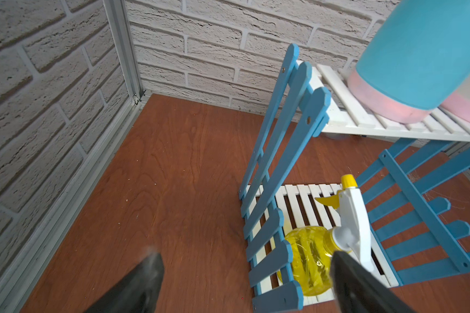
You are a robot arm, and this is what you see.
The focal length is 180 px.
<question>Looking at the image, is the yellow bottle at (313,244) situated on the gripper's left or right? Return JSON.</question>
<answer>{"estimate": "right"}</answer>
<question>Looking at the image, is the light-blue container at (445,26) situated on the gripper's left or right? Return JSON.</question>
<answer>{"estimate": "right"}</answer>
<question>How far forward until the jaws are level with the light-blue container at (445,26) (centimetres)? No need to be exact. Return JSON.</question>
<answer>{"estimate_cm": 9}</answer>
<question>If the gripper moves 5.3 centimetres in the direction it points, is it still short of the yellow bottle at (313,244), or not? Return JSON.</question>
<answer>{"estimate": true}</answer>
